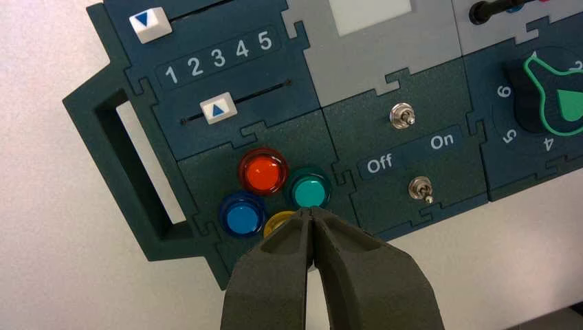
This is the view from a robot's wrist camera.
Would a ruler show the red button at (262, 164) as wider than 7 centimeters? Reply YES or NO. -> NO
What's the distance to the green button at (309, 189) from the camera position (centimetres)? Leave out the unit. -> 19.5
